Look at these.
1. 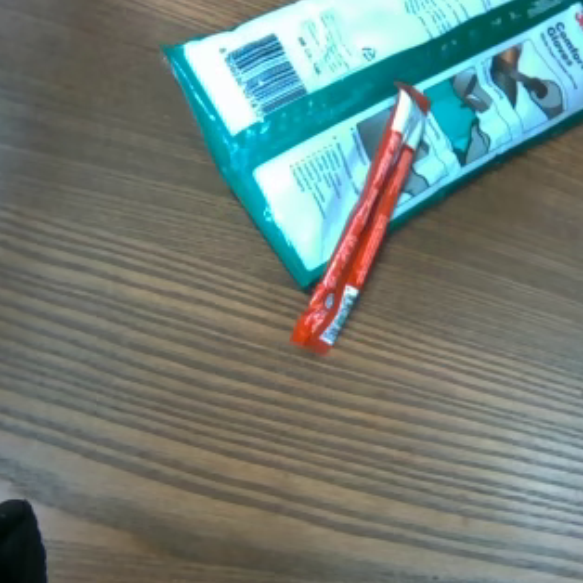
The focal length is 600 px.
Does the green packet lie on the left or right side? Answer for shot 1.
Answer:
right
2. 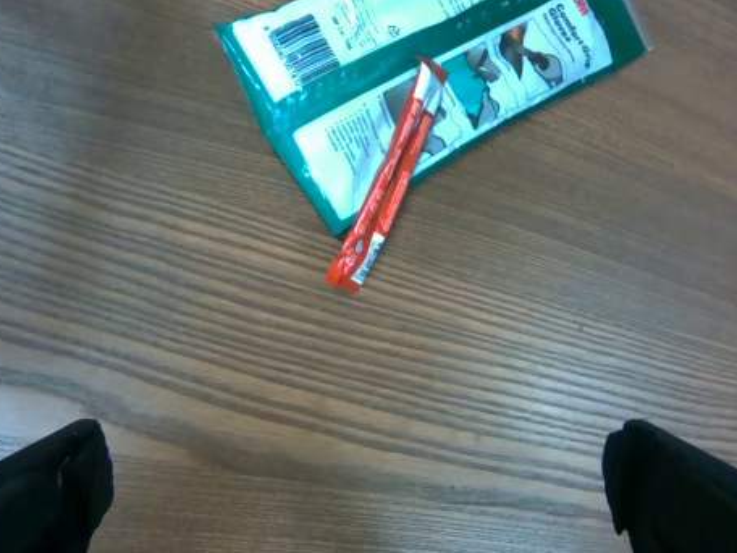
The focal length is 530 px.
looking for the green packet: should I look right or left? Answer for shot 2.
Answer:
right
